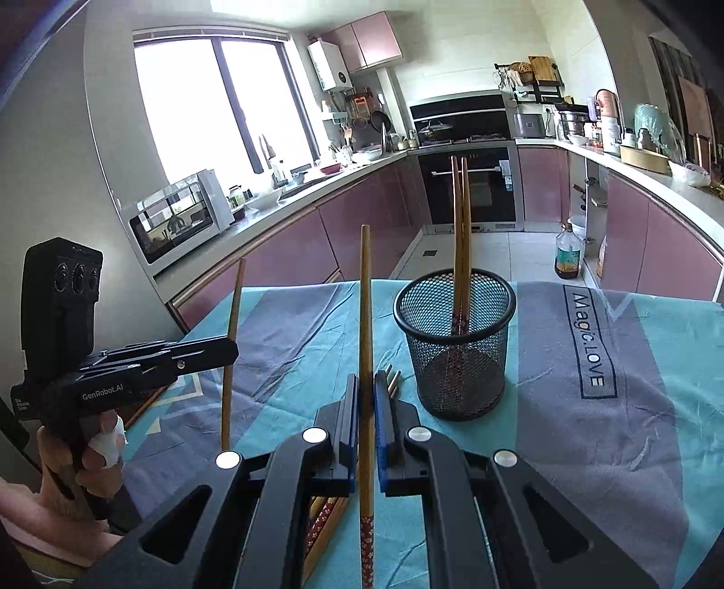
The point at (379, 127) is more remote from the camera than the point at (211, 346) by two thousand one hundred fifty-five millimetres.
